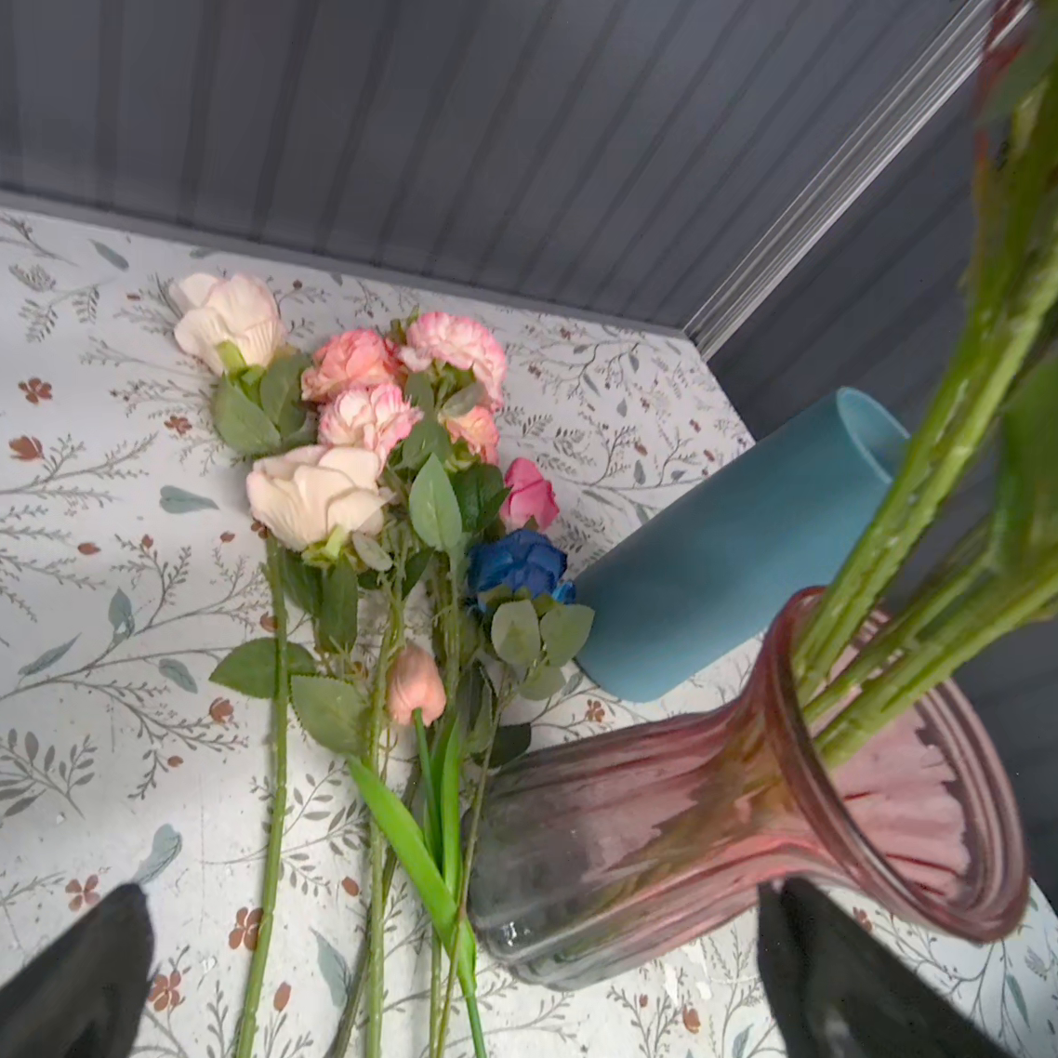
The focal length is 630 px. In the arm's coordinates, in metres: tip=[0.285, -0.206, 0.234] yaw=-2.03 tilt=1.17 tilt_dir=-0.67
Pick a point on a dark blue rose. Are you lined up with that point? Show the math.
Dark blue rose: pixel (517, 563)
Going straight down, the gripper lands at: (216, 1011)
Offset right in the picture ≈ 0.115 m
Offset up in the picture ≈ 0.203 m
Picture right, in the arm's axes = (cos(yaw), sin(yaw)) = (cos(-2.03), sin(-2.03)) = (-0.443, -0.896)
Picture up, in the arm's axes = (-sin(yaw), cos(yaw)) = (0.896, -0.443)
Move = offset right × picture right + offset up × picture up = 0.115 × (-0.443, -0.896) + 0.203 × (0.896, -0.443) = (0.131, -0.193) m
Goal = tip + move = (0.285, -0.206) + (0.131, -0.193) = (0.416, -0.399) m
Distance to move = √(0.131² + (-0.193)²) = 0.233 m
Lined up (within 0.02 m)? 0.233 ≥ 0.02, so no
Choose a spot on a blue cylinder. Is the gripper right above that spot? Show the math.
Blue cylinder: pixel (724, 559)
Going straight down, the gripper lands at: (216, 1011)
Offset right in the picture ≈ 0.200 m
Offset up in the picture ≈ 0.185 m
Picture right, in the arm's axes = (cos(yaw), sin(yaw)) = (cos(-2.03), sin(-2.03)) = (-0.443, -0.896)
Picture up, in the arm's axes = (-sin(yaw), cos(yaw)) = (0.896, -0.443)
Move = offset right × picture right + offset up × picture up = 0.200 × (-0.443, -0.896) + 0.185 × (0.896, -0.443) = (0.077, -0.261) m
Goal = tip + move = (0.285, -0.206) + (0.077, -0.261) = (0.362, -0.467) m
Distance to move = √(0.077² + (-0.261)²) = 0.272 m
Lined up (within 0.02 m)? 0.272 ≥ 0.02, so no
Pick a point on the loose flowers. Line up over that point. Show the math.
Loose flowers: pixel (368, 462)
Going straight down, the gripper lands at: (216, 1011)
Offset right in the picture ≈ 0.018 m
Offset up in the picture ≈ 0.238 m
Picture right, in the arm's axes = (cos(yaw), sin(yaw)) = (cos(-2.03), sin(-2.03)) = (-0.443, -0.896)
Picture up, in the arm's axes = (-sin(yaw), cos(yaw)) = (0.896, -0.443)
Move = offset right × picture right + offset up × picture up = 0.018 × (-0.443, -0.896) + 0.238 × (0.896, -0.443) = (0.205, -0.122) m
Goal = tip + move = (0.285, -0.206) + (0.205, -0.122) = (0.490, -0.328) m
Distance to move = √(0.205² + (-0.122)²) = 0.239 m
Already lined up (within 0.02 m)? 0.239 ≥ 0.02, so no
